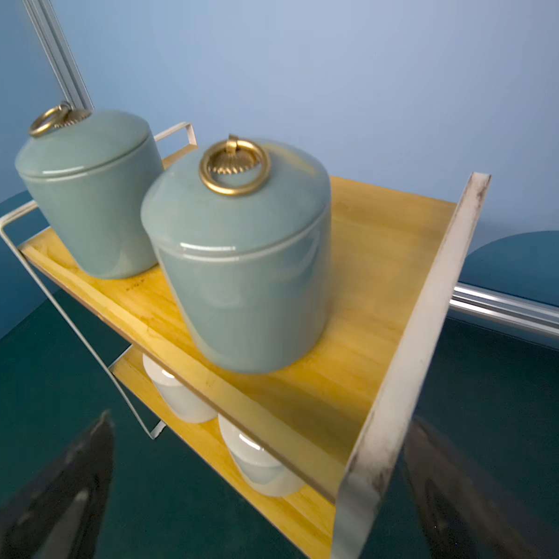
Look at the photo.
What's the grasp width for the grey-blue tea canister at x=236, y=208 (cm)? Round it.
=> 6 cm
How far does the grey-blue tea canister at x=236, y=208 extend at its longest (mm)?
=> 91 mm
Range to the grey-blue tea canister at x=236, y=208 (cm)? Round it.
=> 10 cm
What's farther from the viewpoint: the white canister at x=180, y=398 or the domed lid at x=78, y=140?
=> the white canister
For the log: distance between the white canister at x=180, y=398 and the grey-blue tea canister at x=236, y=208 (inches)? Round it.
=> 9 in
